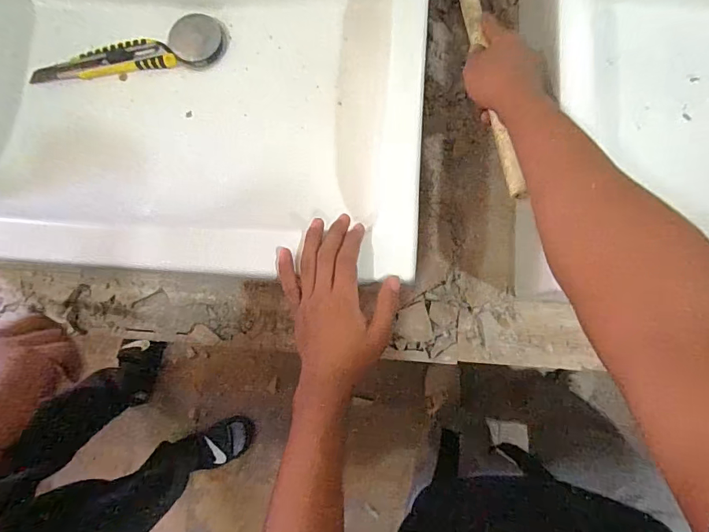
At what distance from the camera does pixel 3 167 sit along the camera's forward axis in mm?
526

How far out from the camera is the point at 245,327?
0.553 m

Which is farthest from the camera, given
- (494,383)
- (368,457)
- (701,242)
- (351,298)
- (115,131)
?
(368,457)

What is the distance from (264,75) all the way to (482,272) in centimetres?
37.3

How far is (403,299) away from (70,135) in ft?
1.513

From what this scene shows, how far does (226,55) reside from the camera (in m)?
0.554

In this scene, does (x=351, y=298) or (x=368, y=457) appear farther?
(x=368, y=457)

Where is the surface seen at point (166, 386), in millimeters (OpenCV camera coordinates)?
(-283, 182, 648)

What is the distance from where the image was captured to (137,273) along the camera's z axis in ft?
1.852

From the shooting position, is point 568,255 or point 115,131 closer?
point 568,255

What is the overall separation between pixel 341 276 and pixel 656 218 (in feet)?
0.746

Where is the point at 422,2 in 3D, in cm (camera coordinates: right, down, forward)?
(6.6, -25.8, 41.1)

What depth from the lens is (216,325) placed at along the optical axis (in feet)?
1.818

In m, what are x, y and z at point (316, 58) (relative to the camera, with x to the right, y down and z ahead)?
(-0.048, -0.261, 0.534)

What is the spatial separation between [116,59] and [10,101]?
0.452ft

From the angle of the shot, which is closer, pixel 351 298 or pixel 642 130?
pixel 351 298

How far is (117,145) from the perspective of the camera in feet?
1.742

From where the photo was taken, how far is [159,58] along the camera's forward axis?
547 mm

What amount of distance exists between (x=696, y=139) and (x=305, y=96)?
46.5 cm

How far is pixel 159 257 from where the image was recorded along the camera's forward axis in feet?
1.291

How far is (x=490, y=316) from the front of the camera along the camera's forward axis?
0.511 meters

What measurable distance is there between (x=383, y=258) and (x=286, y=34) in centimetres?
35.4

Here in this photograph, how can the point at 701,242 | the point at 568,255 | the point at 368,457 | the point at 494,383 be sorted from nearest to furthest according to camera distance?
the point at 701,242, the point at 568,255, the point at 494,383, the point at 368,457
